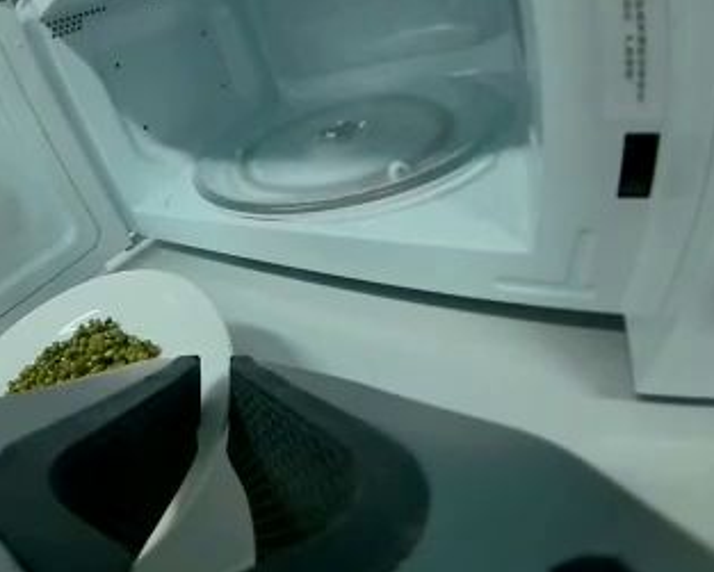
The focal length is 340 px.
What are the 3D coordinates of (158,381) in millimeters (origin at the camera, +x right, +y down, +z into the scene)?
(-52, 30, 88)

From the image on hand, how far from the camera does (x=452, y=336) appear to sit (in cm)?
18.4

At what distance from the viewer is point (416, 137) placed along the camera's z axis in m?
0.235

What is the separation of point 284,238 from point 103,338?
0.356 feet

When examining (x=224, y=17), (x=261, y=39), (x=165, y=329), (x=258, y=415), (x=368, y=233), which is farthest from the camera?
(x=261, y=39)

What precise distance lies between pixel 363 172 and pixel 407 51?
22.0cm

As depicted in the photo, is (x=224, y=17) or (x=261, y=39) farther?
(x=261, y=39)

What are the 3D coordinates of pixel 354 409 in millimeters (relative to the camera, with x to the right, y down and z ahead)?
(0, 30, 89)

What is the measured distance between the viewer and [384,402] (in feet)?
0.309

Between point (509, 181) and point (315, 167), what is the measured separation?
0.397 feet

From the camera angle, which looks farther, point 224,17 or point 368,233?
point 224,17

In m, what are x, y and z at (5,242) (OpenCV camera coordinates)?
(-0.249, -0.014, 0.166)

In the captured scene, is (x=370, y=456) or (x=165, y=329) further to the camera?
(x=165, y=329)

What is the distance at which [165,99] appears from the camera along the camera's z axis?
270 millimetres

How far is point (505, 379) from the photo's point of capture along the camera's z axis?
163mm

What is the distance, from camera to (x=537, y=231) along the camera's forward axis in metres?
0.142

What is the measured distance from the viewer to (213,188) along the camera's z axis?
0.227 meters

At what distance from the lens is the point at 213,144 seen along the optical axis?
30.9 centimetres

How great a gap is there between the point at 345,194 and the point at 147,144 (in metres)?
0.206

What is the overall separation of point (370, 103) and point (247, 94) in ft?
0.546

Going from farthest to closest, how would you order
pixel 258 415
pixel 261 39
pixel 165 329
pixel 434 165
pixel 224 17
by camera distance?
pixel 261 39, pixel 224 17, pixel 434 165, pixel 165 329, pixel 258 415

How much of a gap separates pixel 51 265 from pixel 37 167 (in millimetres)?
80

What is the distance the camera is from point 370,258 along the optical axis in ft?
0.586
